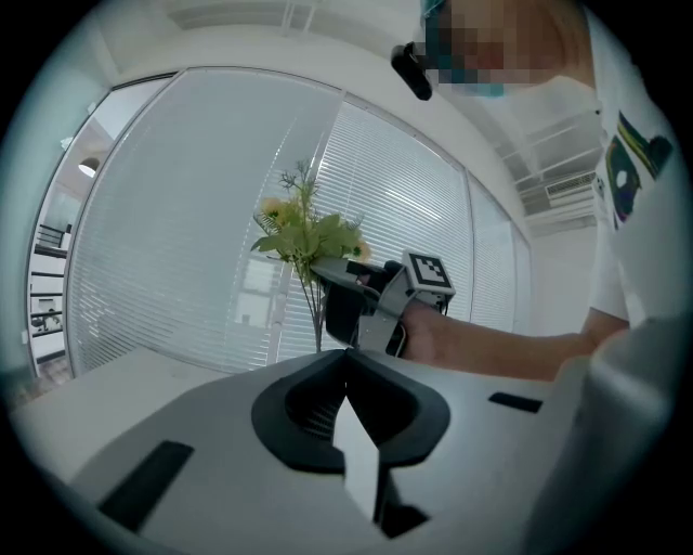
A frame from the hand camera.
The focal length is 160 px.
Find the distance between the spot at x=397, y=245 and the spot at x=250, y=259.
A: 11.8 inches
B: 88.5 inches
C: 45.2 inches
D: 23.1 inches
D
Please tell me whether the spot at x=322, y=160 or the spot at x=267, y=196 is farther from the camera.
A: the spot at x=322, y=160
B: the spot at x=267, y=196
A
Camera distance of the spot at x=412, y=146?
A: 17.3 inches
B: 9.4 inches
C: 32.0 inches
C
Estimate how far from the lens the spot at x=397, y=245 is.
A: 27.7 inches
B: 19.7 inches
A
